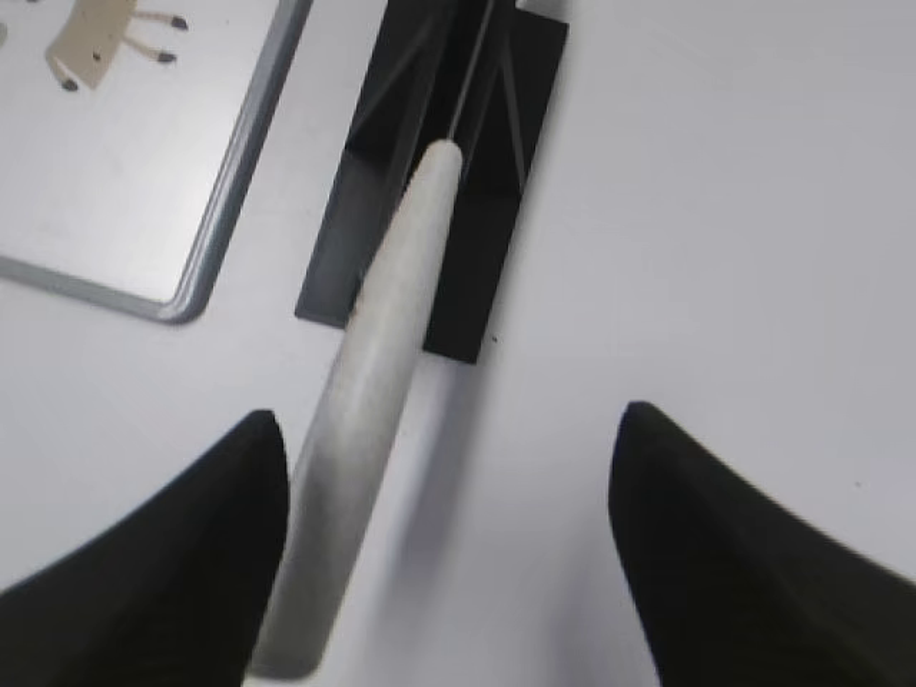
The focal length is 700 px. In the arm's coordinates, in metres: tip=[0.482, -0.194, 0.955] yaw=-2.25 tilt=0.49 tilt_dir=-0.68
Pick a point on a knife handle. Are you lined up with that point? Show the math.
Knife handle: pixel (365, 431)
Going straight down, the gripper lands at: (447, 404)
Error right in the image ≈ -0.018 m
Error up in the image ≈ 0.003 m
Image right, in the arm's axes = (cos(yaw), sin(yaw)) = (cos(-2.25), sin(-2.25)) = (-0.628, -0.778)
Image up, in the arm's axes = (-sin(yaw), cos(yaw)) = (0.778, -0.628)
Move = error right × image right + error up × image up = -0.018 × (-0.628, -0.778) + 0.003 × (0.778, -0.628) = (0.014, 0.012) m
New position = tip + move = (0.482, -0.194) + (0.014, 0.012) = (0.496, -0.182) m
Distance to move = √(0.014² + 0.012²) = 0.018 m
Lined up (within 0.02 m)? 0.018 < 0.02, so yes
